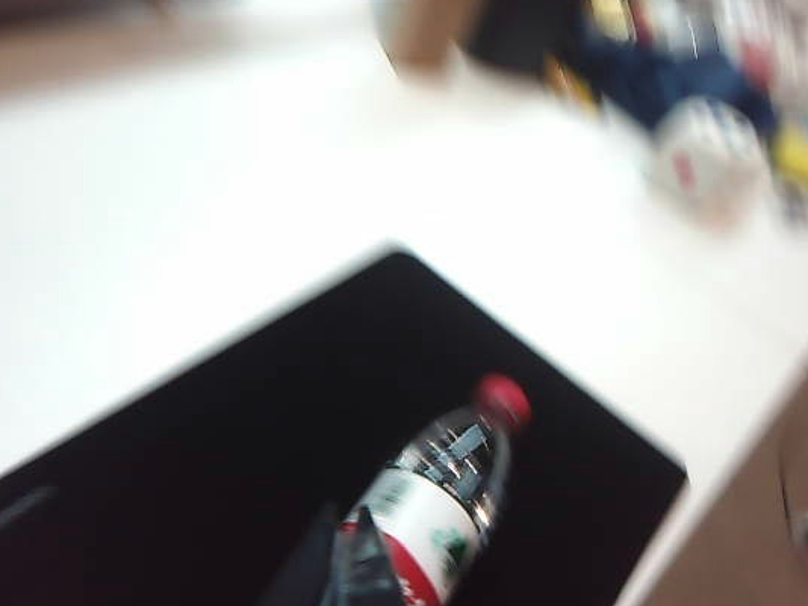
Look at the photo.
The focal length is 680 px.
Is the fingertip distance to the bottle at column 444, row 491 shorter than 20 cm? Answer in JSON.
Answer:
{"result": false}
